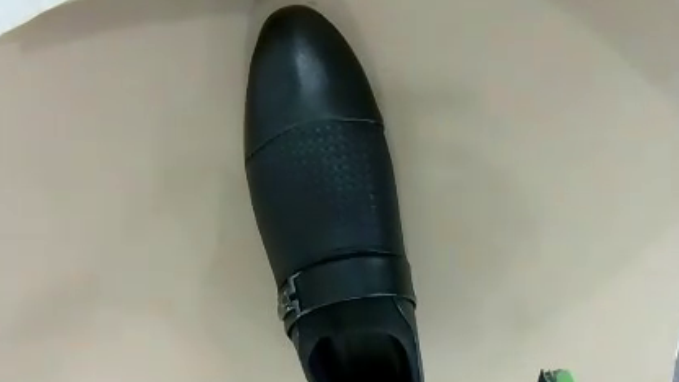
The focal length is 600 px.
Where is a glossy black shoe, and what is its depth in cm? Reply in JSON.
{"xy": [319, 164], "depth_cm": 31.1}
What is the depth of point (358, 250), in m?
0.30
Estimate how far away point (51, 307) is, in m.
0.42
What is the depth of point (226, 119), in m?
0.36
